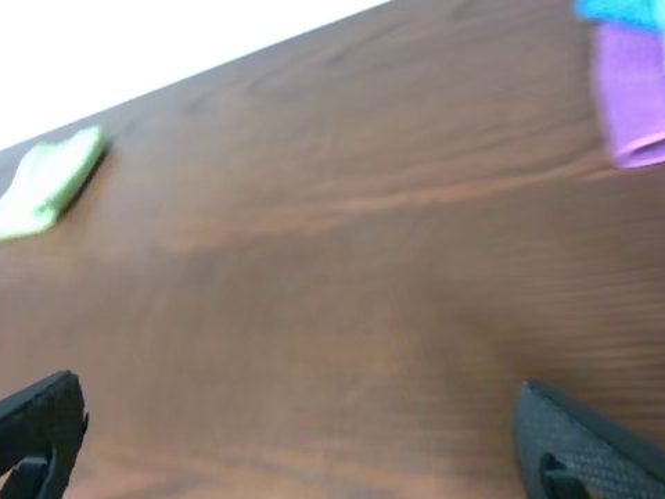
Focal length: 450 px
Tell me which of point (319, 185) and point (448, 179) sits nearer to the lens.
point (448, 179)
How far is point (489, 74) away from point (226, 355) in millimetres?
~295 millimetres
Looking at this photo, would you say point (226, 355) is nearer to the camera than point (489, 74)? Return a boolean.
true
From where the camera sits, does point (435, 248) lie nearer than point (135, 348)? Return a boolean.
true
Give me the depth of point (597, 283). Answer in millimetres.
~234 millimetres
